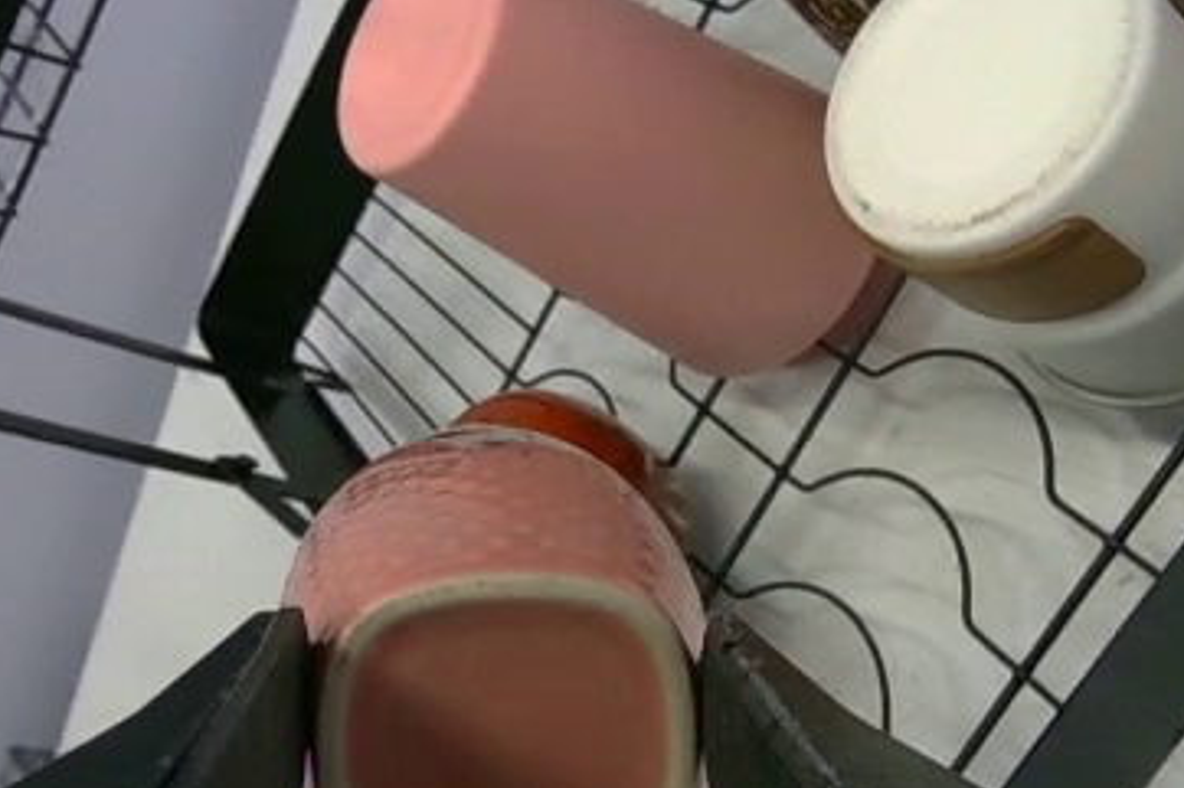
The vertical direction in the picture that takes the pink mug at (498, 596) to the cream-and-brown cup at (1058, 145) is up.
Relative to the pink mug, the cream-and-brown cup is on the right in the image.
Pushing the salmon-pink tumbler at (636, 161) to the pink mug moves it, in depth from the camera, closer
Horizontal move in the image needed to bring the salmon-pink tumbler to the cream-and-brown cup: right.
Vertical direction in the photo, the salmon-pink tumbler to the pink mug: down.
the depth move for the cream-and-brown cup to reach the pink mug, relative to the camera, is closer
